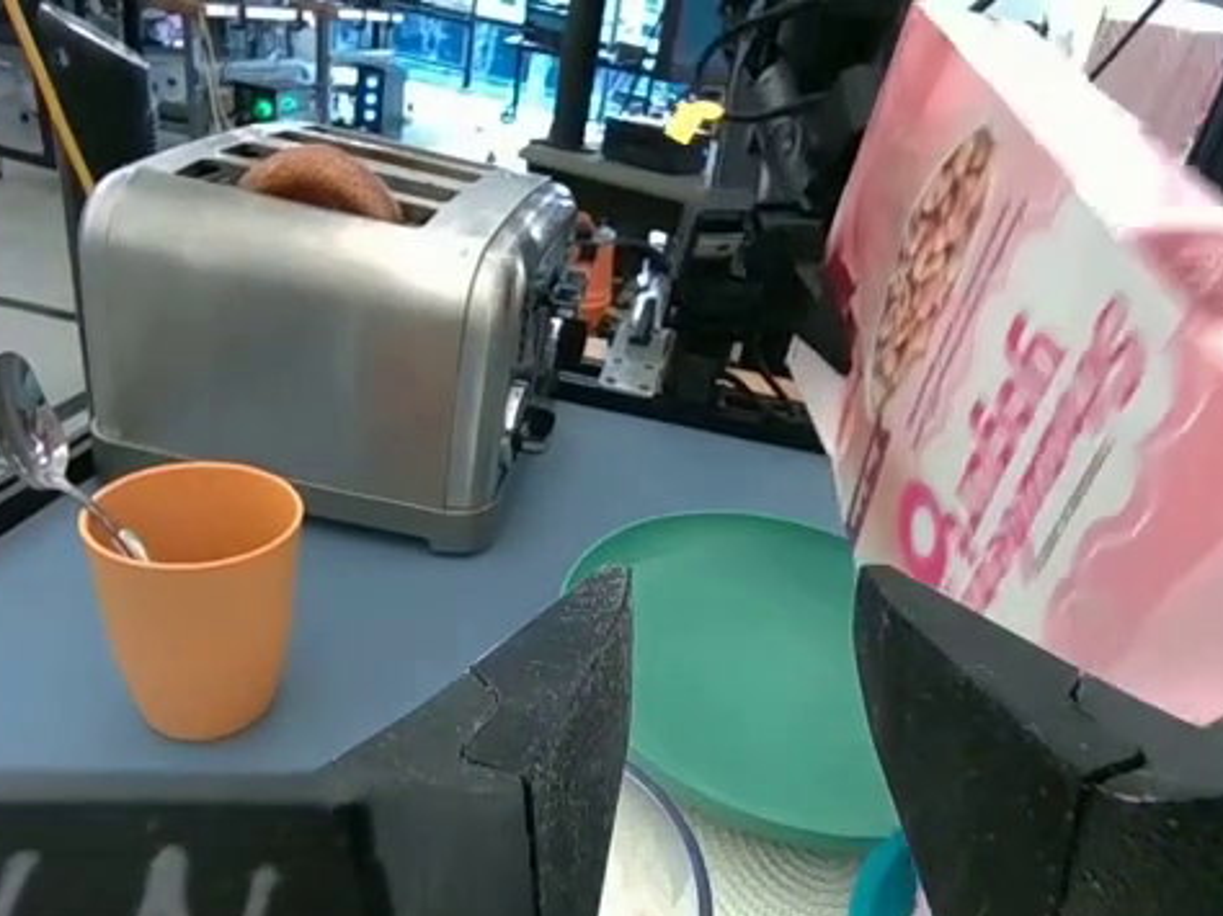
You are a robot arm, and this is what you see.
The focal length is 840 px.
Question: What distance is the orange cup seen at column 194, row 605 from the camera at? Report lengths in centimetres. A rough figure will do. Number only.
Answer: 32

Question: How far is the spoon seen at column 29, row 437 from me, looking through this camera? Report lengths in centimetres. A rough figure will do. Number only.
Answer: 30

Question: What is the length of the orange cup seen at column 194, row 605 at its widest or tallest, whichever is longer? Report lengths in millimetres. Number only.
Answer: 116

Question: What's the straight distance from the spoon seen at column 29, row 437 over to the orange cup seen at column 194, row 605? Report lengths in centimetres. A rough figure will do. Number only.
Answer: 8

